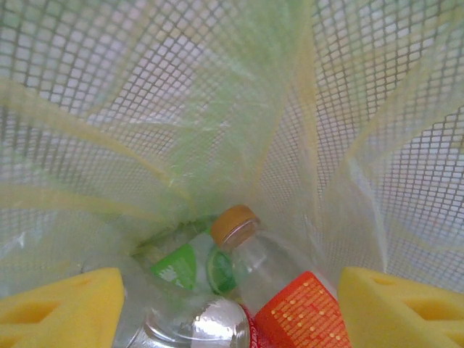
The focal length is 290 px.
Q: in the end effector's frame, how should the end effector translate to align with the orange-red label at (301, 318)? No need to be exact. Answer in a sentence.
Answer:
5 centimetres right and 9 centimetres down should do it.
How long is a straight line from the fingertips to the beige cap? No need to be exact. Tell me briefly.
Answer:
Close to 14 centimetres.
How far away does the orange-red label at (301, 318) sit from the point where this was shot? No need to be exact. Tell me briefly.
Answer:
18 centimetres.
